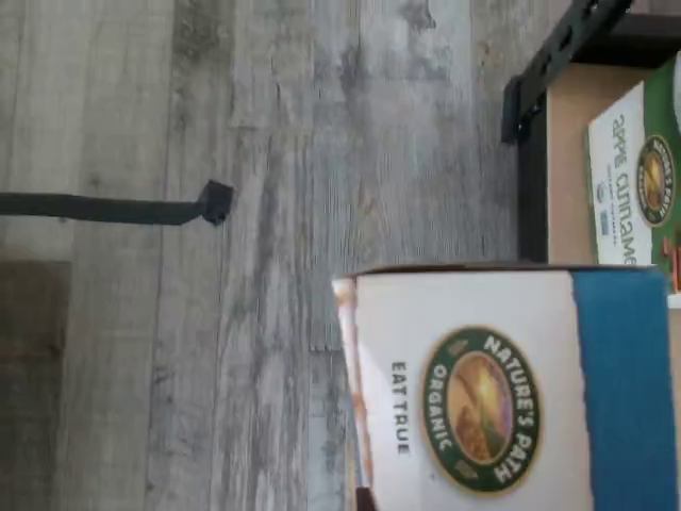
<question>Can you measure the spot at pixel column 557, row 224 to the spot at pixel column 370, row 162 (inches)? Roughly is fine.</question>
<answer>around 6 in</answer>
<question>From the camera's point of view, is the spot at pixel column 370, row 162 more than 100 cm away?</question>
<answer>no</answer>
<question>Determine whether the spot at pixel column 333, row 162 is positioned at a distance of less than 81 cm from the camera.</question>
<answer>yes</answer>
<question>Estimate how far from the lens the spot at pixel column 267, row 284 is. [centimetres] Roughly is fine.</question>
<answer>around 50 cm</answer>
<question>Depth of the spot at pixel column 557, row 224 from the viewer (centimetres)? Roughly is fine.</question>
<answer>around 43 cm</answer>
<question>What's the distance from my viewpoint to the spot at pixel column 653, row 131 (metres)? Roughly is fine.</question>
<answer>around 0.35 m</answer>
